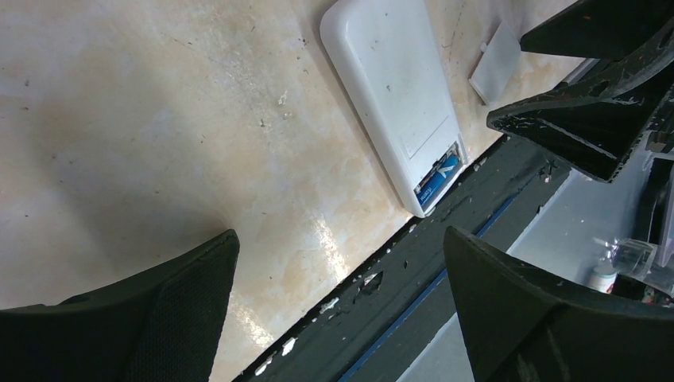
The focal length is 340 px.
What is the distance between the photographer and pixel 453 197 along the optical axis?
254mm

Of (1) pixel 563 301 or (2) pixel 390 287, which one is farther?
(2) pixel 390 287

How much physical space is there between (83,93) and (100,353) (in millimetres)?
83

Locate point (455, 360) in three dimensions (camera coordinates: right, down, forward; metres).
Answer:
(0.110, 0.164, 0.330)

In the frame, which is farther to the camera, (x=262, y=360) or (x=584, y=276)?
(x=584, y=276)

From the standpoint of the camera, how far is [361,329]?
229 millimetres

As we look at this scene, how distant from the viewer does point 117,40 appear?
0.11m

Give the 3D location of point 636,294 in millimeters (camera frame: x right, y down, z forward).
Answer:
(584, 206, 676)

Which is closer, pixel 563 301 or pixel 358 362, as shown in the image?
pixel 563 301

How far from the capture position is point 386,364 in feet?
0.83

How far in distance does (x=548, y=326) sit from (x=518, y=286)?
0.042ft

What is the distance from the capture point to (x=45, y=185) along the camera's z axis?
0.11 metres

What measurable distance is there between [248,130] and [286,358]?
5.17 inches

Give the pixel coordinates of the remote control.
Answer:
[394,95]

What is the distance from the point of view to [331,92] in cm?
16.3

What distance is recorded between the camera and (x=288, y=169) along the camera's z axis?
6.33 inches

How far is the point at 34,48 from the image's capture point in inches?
3.80
